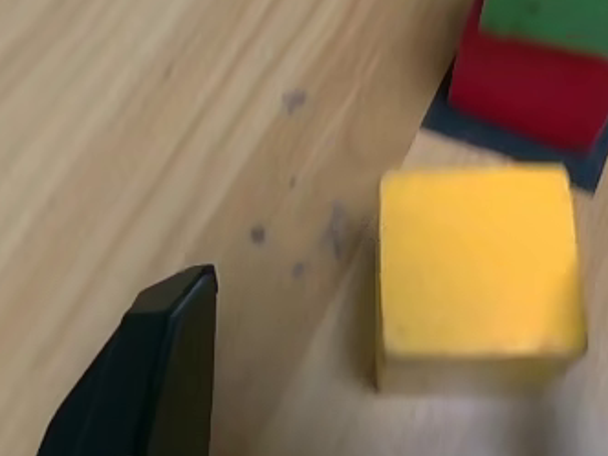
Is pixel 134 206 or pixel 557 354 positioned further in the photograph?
pixel 134 206

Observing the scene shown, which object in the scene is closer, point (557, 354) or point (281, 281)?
point (557, 354)

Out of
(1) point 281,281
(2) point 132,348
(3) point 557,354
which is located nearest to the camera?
(2) point 132,348

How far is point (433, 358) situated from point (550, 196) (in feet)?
0.127

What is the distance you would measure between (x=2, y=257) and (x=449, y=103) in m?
0.121

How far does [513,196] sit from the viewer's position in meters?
0.137

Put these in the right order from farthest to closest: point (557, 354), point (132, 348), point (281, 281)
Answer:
1. point (281, 281)
2. point (557, 354)
3. point (132, 348)

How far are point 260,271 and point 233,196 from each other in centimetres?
2.2

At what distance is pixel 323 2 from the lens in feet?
0.680

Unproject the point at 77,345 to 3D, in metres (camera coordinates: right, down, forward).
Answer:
(-0.053, 0.028, 0.172)

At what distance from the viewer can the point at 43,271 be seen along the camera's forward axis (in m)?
0.181

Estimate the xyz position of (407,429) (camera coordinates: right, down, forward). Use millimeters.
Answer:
(23, 45, 159)

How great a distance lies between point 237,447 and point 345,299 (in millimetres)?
42

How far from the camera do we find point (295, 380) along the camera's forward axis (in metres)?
0.165

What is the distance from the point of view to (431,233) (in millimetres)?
135

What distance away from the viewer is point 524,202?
136 mm

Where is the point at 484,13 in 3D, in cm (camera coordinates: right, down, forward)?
(3.8, -4.5, 15.0)

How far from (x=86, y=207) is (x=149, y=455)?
0.393ft

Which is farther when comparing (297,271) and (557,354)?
(297,271)

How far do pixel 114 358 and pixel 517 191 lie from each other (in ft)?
0.272

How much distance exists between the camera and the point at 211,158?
189 mm

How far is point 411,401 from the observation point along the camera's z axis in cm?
16.1

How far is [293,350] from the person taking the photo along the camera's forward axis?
16.8 centimetres
